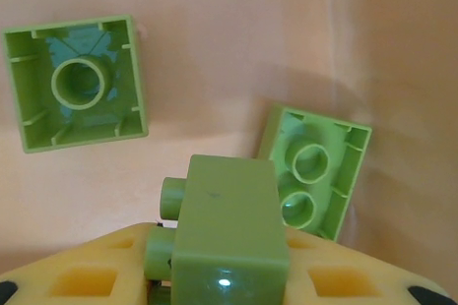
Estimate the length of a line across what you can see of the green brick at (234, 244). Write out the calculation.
Real size ≈ 2.4 cm
Opposite edges: (147, 244), (286, 244)
Size in the image = 286 − 147 = 139 px
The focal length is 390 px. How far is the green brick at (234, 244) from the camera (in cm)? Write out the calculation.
Distance = focal length × real size / size in the image = 390 × 2.4 / 139 = 6.7 cm
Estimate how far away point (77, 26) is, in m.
0.098
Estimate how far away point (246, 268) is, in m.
0.061
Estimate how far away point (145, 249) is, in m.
0.072
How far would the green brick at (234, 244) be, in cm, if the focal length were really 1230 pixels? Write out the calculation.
Distance = focal length × real size / size in the image = 1230 × 2.4 / 139 = 21.2 cm
